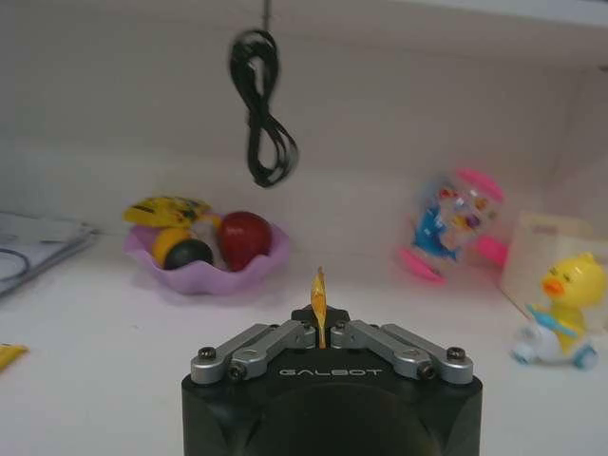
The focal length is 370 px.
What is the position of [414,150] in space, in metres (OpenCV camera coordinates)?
(0.180, -0.126, 0.579)

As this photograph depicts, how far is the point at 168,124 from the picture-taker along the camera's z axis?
0.559 metres

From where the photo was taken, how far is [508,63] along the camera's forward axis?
0.533 m

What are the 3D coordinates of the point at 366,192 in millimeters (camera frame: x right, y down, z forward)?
(108, -63, 600)

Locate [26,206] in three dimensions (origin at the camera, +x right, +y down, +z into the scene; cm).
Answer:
(-44.2, -4.0, 59.6)

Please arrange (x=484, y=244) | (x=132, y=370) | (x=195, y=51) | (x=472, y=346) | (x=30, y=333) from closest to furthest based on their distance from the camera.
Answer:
(x=132, y=370)
(x=30, y=333)
(x=472, y=346)
(x=195, y=51)
(x=484, y=244)

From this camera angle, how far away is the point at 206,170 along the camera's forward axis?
583 mm

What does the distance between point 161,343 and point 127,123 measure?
355mm

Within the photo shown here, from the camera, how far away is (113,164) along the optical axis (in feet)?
1.892

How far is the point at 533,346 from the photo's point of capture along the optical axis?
15.09 inches

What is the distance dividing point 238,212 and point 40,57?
1.185 feet

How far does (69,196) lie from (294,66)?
16.07 inches

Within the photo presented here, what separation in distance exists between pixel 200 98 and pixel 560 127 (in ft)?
1.821

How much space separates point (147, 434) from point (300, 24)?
0.441 meters

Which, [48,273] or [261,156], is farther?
[261,156]

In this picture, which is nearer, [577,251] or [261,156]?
[577,251]

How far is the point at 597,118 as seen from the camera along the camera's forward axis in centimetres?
52.0

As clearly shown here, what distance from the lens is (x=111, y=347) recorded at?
0.351 metres

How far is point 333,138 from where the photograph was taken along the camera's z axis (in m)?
0.570

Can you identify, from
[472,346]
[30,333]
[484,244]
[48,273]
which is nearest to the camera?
[30,333]

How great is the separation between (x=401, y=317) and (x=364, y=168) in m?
0.244

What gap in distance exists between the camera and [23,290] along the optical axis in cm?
42.6

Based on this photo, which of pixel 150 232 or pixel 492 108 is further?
pixel 492 108
